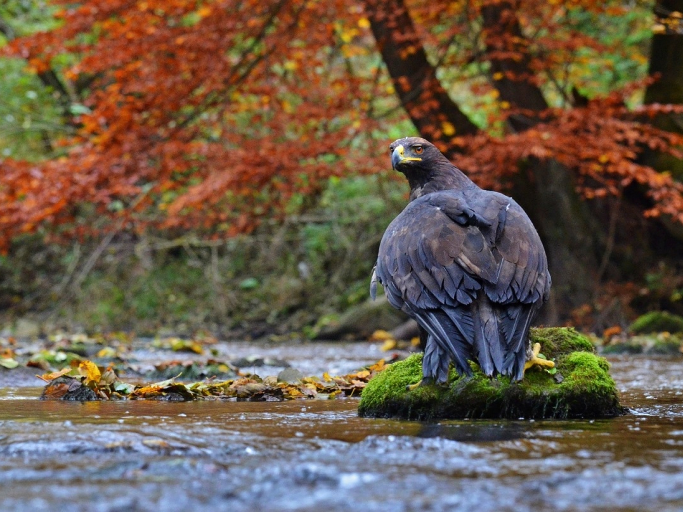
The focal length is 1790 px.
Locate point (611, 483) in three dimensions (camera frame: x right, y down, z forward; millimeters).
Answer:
(755, 635, 5018)

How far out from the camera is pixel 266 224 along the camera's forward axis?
106 feet

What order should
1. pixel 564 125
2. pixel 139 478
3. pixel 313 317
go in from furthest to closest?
pixel 313 317, pixel 564 125, pixel 139 478

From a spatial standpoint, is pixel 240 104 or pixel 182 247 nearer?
pixel 240 104

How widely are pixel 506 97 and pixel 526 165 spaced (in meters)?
1.23

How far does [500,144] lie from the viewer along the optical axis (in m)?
20.7

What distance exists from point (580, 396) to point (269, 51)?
15338mm

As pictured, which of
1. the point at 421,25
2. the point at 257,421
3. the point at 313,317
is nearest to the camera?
the point at 257,421

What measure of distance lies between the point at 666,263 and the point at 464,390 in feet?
54.7

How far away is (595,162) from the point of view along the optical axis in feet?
70.2

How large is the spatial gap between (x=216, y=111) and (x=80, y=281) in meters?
3.39

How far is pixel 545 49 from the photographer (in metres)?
23.6

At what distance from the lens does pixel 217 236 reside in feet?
100

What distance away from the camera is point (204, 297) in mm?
31779

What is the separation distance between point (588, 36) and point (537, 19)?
741 millimetres

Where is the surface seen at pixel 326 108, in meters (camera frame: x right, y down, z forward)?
(-0.20, -1.98, 24.14)

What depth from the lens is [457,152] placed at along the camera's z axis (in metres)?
23.1

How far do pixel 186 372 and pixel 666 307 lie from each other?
12.3 m

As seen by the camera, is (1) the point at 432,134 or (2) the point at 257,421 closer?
(2) the point at 257,421

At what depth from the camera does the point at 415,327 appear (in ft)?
74.7

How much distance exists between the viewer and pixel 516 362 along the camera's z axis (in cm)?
761

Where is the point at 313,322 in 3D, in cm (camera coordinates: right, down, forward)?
(-45, 109, 2911)

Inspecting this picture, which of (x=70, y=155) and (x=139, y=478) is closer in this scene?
(x=139, y=478)
